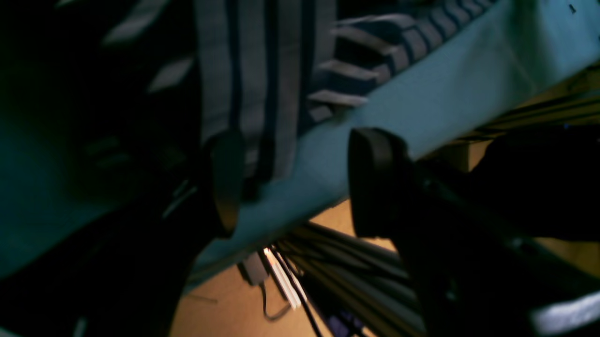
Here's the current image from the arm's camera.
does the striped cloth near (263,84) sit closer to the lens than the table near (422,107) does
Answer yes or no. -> yes
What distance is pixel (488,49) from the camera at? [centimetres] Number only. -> 30.3
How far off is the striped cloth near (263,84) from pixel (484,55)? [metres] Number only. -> 0.288
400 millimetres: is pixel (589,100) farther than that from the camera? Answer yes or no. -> yes
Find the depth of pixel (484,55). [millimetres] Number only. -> 300
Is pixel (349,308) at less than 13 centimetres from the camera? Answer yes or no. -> no
